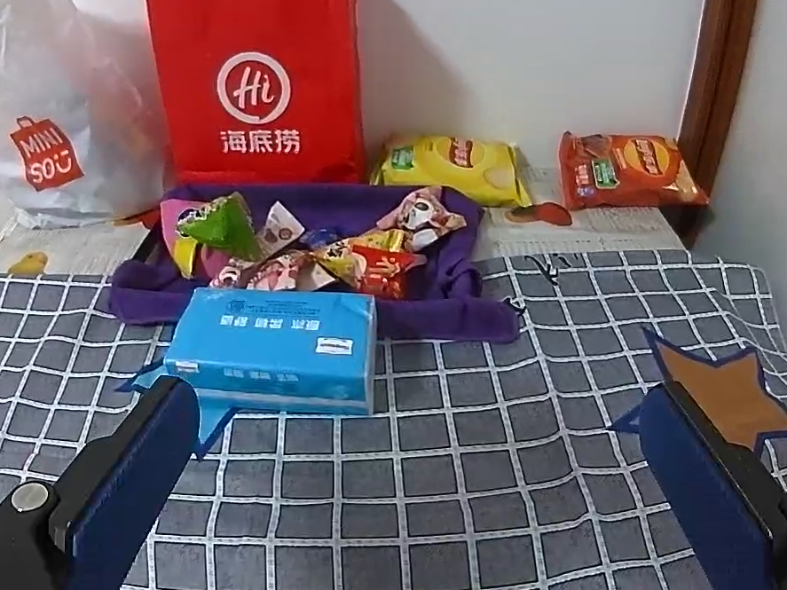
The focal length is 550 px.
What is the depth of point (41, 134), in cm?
52.5
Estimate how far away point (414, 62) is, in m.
0.67
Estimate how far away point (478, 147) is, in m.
0.69
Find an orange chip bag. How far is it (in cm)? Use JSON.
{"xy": [603, 168], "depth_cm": 66.7}
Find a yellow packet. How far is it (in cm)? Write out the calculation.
Location: (476, 168)
Edge pixels: (381, 160), (520, 177)
Span in the image = √((520 - 381)² + (177 - 160)²) = 140 px
Real span ≈ 16.9 cm
Depth = focal length × real span / span in the image = 550 × 16.9 / 140 = 66.4 cm
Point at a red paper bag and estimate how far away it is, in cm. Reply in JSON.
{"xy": [258, 56], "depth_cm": 54.2}
